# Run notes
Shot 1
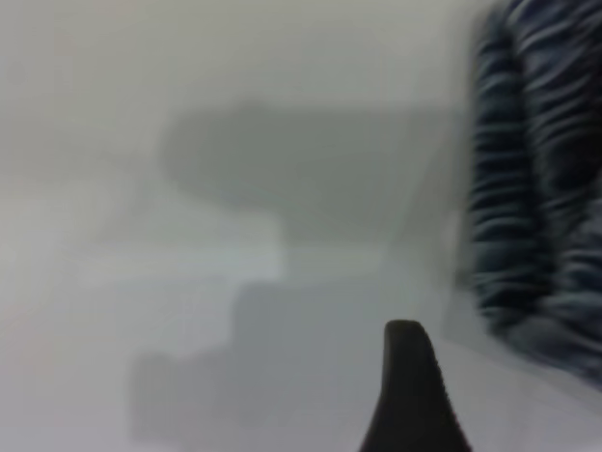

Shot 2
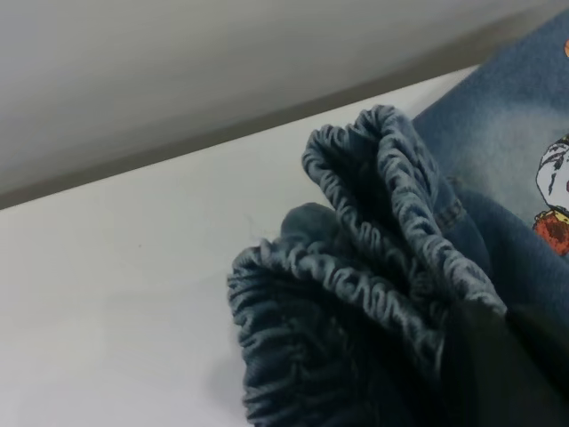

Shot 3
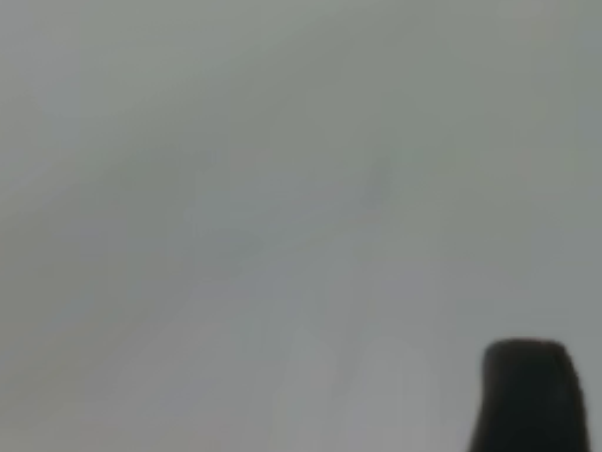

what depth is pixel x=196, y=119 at around 431 millimeters
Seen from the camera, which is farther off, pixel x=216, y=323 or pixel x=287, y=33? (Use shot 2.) pixel x=287, y=33
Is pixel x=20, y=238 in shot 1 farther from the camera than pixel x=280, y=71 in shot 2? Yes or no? no
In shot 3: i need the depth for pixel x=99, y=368 around 408 millimeters
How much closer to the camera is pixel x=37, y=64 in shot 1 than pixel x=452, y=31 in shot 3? 245 millimeters
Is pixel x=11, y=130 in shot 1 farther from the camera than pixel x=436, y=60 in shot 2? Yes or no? no
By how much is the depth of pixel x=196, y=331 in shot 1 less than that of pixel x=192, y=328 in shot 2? 136 millimeters
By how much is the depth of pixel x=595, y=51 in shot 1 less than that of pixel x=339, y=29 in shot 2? 225 millimeters
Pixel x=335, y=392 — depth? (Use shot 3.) around 412 millimeters
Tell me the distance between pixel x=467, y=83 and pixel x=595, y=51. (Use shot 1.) around 39 millimeters
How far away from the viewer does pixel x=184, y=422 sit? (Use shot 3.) around 408 millimeters
